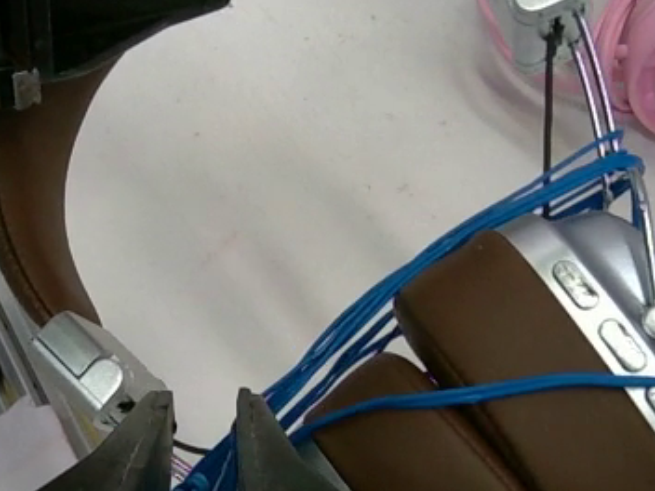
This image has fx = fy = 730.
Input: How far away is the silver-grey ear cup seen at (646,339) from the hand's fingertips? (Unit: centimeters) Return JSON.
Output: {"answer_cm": 8.5}
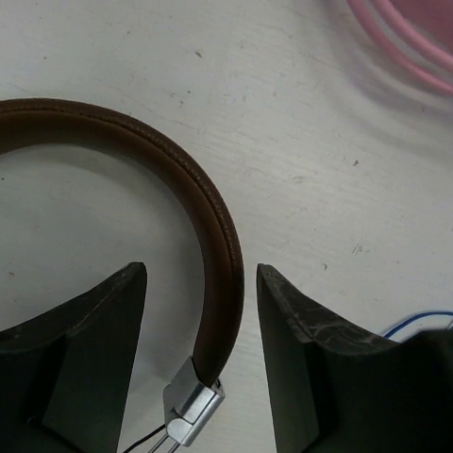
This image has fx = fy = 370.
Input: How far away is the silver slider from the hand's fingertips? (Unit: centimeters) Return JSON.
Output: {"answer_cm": 5.5}
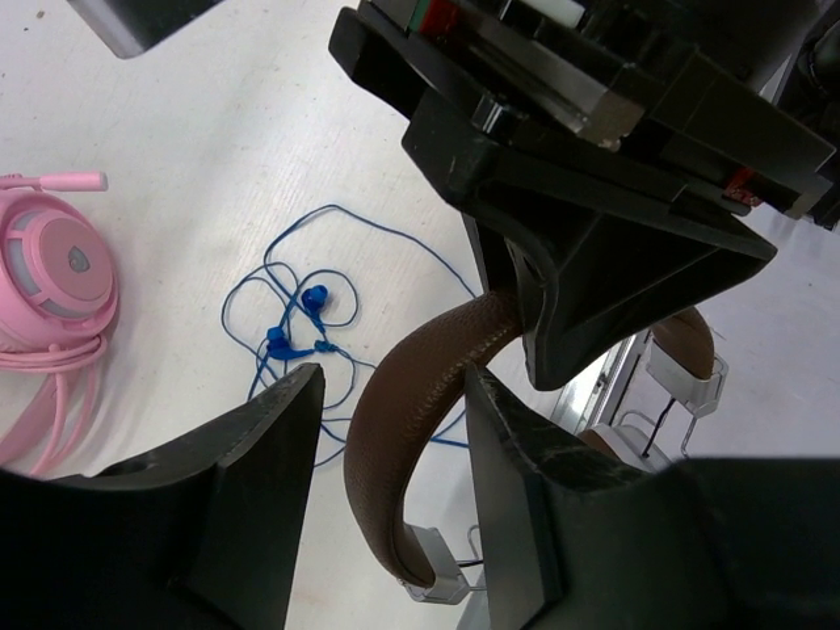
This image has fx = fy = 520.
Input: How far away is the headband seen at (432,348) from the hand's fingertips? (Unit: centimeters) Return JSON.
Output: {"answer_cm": 1.6}
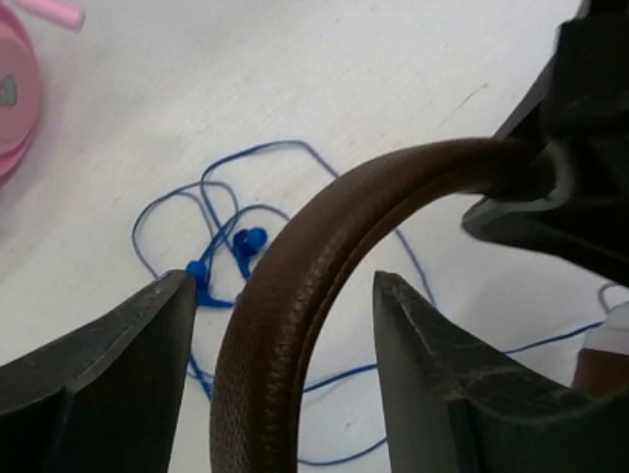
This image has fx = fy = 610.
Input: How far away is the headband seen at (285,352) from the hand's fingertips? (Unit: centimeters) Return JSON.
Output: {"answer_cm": 4.0}
